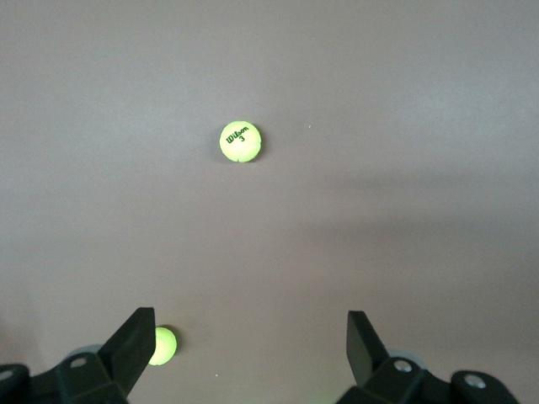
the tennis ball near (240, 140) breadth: 66mm
